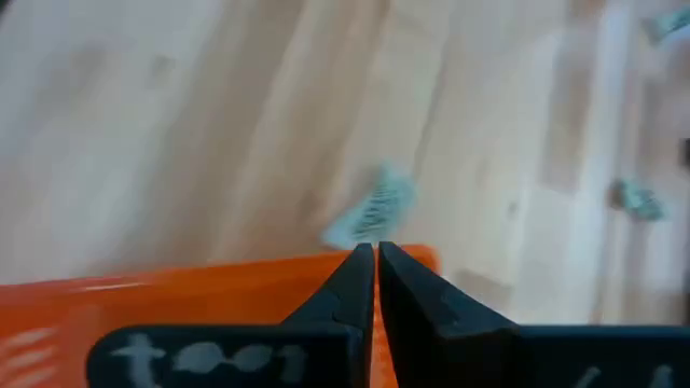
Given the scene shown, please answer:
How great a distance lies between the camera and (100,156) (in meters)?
0.142

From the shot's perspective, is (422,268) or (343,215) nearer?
(422,268)

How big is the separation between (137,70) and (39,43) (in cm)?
3.5

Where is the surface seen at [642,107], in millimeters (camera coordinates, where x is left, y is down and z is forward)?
(-237, -73, 278)

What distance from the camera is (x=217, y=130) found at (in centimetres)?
16.0

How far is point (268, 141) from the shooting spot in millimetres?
168

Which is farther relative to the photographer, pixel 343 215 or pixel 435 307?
pixel 343 215

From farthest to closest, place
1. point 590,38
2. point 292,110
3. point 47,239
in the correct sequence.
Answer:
point 590,38
point 292,110
point 47,239

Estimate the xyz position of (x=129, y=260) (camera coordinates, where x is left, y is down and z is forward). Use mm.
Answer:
(90, 25, 142)

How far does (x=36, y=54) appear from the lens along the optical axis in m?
0.138

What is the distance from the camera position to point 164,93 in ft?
0.502

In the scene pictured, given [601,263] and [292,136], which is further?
[601,263]

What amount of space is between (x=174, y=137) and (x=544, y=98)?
23.3cm

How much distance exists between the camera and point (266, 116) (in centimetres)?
16.8

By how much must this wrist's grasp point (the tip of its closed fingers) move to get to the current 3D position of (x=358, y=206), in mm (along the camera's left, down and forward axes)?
(5, -15, 72)

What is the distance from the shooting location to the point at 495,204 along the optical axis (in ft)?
0.703

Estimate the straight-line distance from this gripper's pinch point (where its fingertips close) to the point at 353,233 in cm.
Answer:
6.9

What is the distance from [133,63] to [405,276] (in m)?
0.148

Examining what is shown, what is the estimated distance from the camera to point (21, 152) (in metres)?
0.133

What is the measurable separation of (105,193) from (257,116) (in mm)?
72

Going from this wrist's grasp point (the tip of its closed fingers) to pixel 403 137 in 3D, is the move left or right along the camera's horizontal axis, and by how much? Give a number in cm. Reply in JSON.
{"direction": "right", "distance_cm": 2.1}

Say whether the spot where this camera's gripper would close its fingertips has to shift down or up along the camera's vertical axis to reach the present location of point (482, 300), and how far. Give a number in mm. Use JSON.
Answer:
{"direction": "down", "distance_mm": 41}

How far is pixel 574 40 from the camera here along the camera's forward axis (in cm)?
25.5

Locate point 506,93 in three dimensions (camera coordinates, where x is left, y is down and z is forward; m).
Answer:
(-0.103, -0.068, 0.226)

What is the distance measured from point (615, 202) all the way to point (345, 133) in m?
0.214

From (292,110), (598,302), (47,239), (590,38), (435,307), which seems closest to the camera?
(435,307)

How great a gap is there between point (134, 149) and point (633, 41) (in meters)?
0.367
